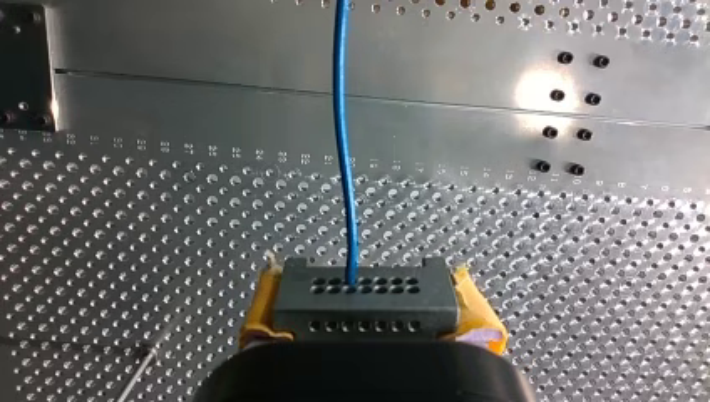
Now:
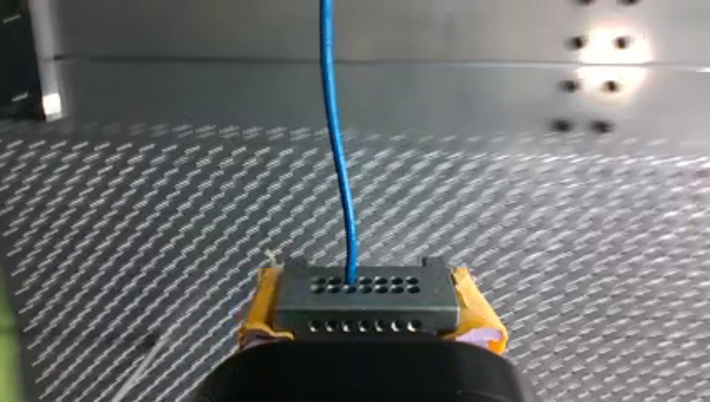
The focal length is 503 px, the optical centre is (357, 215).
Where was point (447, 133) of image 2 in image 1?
[441, 166]
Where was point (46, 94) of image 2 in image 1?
[56, 105]
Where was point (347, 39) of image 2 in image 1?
[356, 75]
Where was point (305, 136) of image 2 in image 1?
[308, 161]
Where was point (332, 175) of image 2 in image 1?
[336, 194]
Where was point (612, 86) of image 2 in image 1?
[585, 134]
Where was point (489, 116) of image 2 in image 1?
[479, 153]
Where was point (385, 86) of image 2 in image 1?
[388, 120]
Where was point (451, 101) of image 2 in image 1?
[446, 137]
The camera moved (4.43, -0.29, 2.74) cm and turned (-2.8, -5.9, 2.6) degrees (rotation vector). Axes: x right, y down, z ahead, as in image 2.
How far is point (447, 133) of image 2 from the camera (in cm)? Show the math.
Same point in image 1: (441, 166)
Lens distortion: small
Without the rotation = (441, 166) rotated by (2.8, 5.9, -2.6) degrees = (493, 135)
Disparity in x = 493 - 447 = 46 px
Pixels from centre = 493 - 357 = 136 px
Depth = (focal length · move right - pixels from centre · move ahead) / disparity = (503 · 4.43 - 136 · 2.74) / 46 = (2228.29 - 372.64) / 46 = 1855.65 / 46 = 40.3 cm
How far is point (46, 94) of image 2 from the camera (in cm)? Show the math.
Same point in image 1: (56, 105)
Lens distortion: small
Without the rotation = (56, 105) rotated by (2.8, 5.9, -2.6) degrees = (115, 98)
Disparity in x = 115 - 46 = 69 px
Pixels from centre = 115 - 357 = -242 px
Depth = (focal length · move right - pixels from centre · move ahead) / disparity = (503 · 4.43 - (-242) · 2.74) / 69 = (2228.29 - (-663.08)) / 69 = 2891.37 / 69 = 41.9 cm
